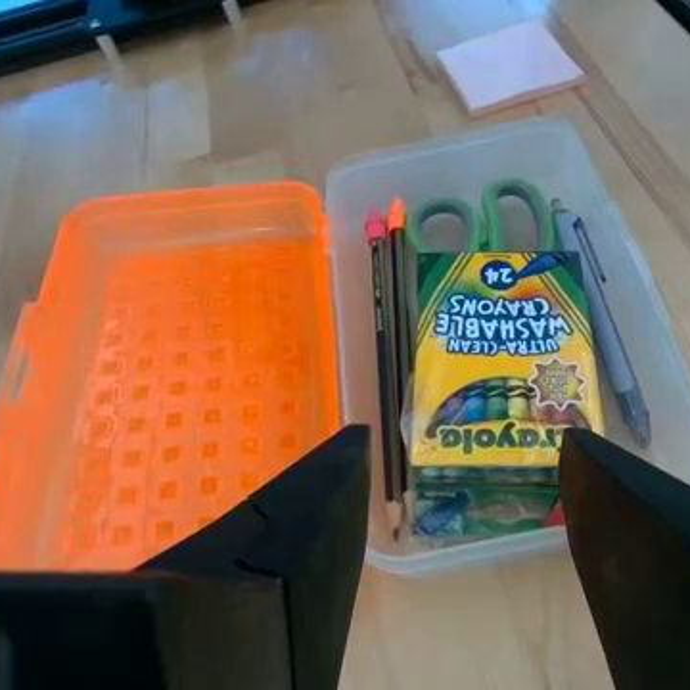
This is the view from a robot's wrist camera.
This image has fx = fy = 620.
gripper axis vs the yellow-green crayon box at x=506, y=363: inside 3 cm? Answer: no
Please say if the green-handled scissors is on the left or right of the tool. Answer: right
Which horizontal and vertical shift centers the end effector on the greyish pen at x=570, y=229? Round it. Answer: right by 7 cm, then up by 1 cm
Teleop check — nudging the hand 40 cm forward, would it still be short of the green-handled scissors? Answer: no
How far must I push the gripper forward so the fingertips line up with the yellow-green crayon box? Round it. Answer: 13 cm
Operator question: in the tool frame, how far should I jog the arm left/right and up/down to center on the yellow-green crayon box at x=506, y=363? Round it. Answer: right by 3 cm, then down by 3 cm
